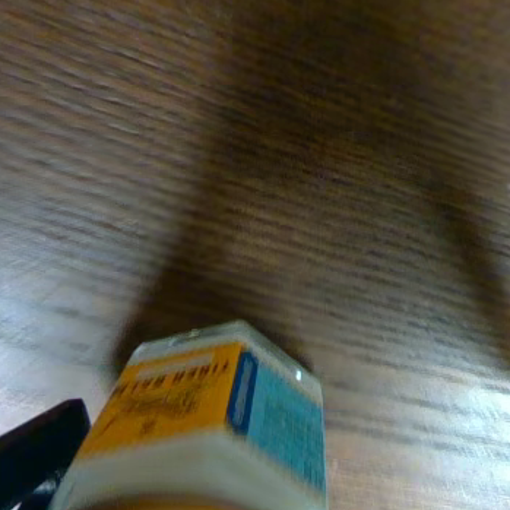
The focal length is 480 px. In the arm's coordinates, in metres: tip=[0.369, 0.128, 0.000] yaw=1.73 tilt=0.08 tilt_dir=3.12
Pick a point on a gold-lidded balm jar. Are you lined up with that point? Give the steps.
Gold-lidded balm jar: pixel (203, 437)
Going straight down, the gripper lands at: (322, 423)
Error right in the image ≈ -0.018 m
Error up in the image ≈ 0.017 m, ignoring height (the point only appears below the landing spot because of the viewpoint)
Image right, in the arm's axes = (cos(yaw), sin(yaw)) = (cos(1.73), sin(1.73)) = (-0.159, 0.987)
Image up, in the arm's axes = (-sin(yaw), cos(yaw)) = (-0.987, -0.159)
Move = error right × image right + error up × image up = -0.018 × (-0.159, 0.987) + 0.017 × (-0.987, -0.159) = (-0.014, -0.020) m
Target = tip + move = (0.369, 0.128) + (-0.014, -0.020) = (0.355, 0.108) m
Length of the move = √((-0.014)² + (-0.020)²) = 0.024 m
Lined up (within 0.02 m)? 0.024 ≥ 0.02, so no
